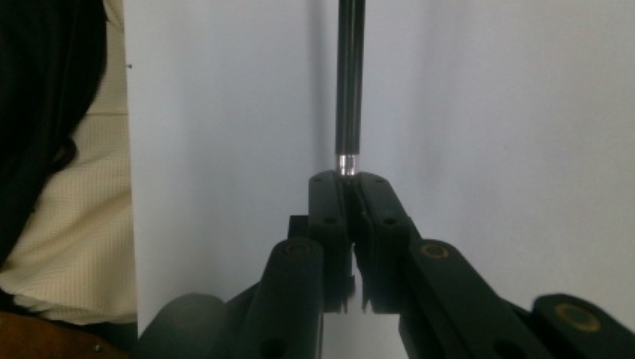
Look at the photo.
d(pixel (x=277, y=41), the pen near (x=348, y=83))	8.3 cm.
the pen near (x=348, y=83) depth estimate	8.6 cm.
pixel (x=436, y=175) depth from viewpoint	14.8 cm.
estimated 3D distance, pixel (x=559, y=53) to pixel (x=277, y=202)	14.1 cm.
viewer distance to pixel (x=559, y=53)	14.0 cm.
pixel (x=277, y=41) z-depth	15.3 cm.
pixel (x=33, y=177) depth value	20.4 cm.
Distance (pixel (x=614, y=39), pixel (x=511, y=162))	6.6 cm.
